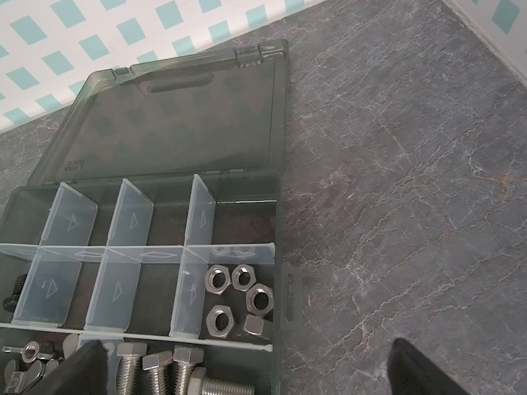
- With one ping from a sonar on the camera, would it pick up the echo off the silver nut at 221,309 before the one off the lid?
- Yes
- Scanning the gripper left-to-right across the camera view, does it line up with the lid after or before crossing where it is now?
- Before
- With a dark bar growing down from the image's top, would the silver nut at 221,309 stay uncovered longer than the lid?
- Yes
- Annotating this image, I draw a line starting at the lid and ending at the gripper. Does it head right or left?
- Right
